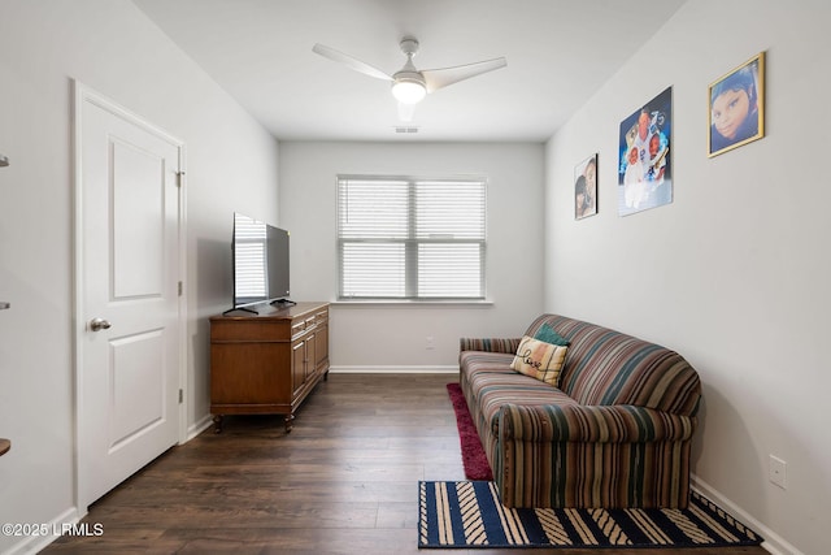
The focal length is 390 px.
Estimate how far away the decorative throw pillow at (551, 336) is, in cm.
318.0
